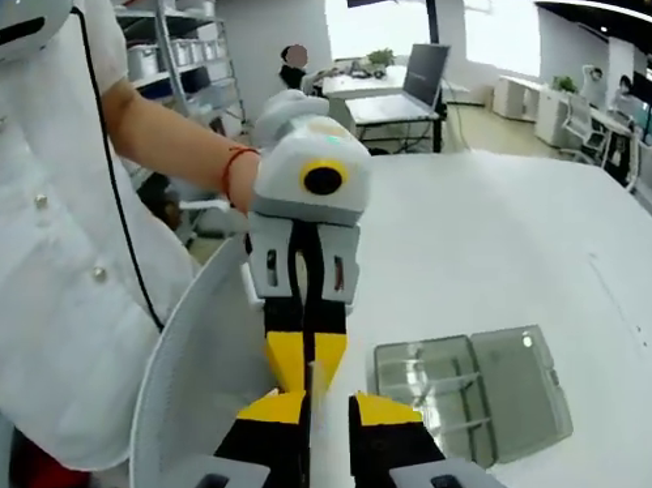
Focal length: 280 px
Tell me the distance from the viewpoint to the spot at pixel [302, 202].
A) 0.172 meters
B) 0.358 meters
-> A)
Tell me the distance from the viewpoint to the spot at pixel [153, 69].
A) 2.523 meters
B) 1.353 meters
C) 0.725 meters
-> B)
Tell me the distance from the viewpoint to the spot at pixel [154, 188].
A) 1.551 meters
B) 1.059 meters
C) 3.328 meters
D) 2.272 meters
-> A)
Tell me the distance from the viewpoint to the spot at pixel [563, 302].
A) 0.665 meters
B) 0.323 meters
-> B)
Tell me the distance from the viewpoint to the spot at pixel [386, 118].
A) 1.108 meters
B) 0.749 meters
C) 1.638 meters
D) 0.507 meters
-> B)
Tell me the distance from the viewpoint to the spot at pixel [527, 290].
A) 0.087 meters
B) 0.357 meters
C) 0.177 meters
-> B)
